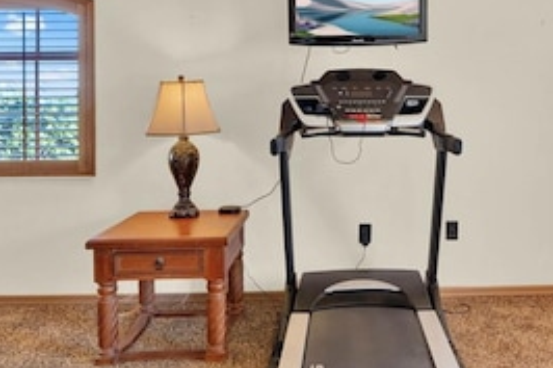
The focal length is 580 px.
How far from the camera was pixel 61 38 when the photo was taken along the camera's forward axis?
12.6 feet

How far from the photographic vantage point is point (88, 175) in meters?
3.90

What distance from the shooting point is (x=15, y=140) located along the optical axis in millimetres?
3967

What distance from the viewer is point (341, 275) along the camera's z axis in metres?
3.28

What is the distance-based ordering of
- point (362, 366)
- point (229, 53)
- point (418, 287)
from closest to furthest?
1. point (362, 366)
2. point (418, 287)
3. point (229, 53)

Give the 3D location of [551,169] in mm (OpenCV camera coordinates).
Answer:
(1785, -95, 3582)

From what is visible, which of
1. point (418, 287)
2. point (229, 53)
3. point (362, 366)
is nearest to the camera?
point (362, 366)

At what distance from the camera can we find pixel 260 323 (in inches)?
137

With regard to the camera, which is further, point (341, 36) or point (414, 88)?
point (341, 36)

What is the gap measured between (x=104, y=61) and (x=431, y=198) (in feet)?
7.35

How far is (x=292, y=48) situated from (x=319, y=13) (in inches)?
11.3

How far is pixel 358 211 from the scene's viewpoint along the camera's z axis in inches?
147

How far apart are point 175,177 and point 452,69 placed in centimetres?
180

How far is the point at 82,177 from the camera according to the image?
3908 millimetres

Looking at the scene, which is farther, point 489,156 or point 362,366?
point 489,156

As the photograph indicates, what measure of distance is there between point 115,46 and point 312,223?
1.67 m

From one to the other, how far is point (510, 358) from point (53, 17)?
11.0ft

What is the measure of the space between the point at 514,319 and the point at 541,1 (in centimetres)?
197

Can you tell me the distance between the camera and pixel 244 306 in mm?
3668

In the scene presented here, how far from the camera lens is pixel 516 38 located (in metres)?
3.48

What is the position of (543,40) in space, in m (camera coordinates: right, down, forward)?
(1.71, -0.92, 3.47)

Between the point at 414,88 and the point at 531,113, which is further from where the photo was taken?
the point at 531,113

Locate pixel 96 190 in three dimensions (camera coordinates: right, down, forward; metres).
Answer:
(-1.10, 0.02, 3.90)
